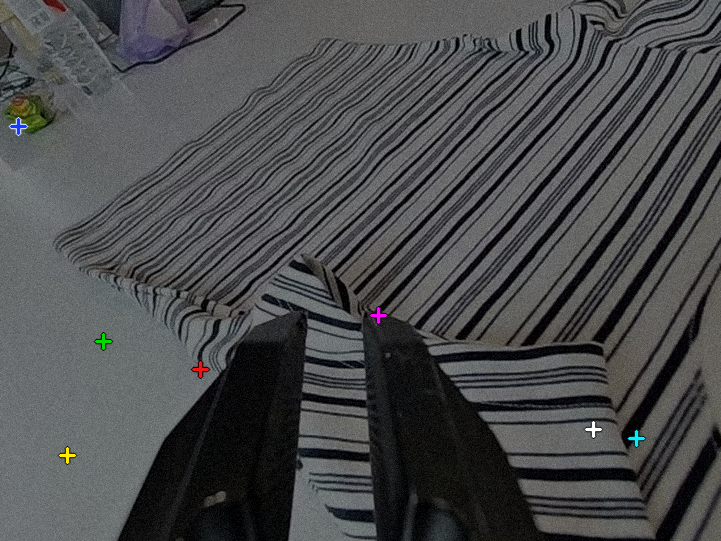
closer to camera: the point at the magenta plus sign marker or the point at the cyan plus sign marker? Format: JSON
{"answer": "point at the magenta plus sign marker"}
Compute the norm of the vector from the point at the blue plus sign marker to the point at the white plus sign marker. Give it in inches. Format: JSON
{"answer_in": 31.0}
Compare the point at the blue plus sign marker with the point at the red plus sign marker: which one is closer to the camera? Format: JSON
{"answer": "point at the red plus sign marker"}
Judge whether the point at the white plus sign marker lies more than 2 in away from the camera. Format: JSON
{"answer": true}
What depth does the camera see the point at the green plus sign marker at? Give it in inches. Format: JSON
{"answer_in": 8.7}
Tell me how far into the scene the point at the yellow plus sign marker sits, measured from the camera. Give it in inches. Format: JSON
{"answer_in": 6.8}
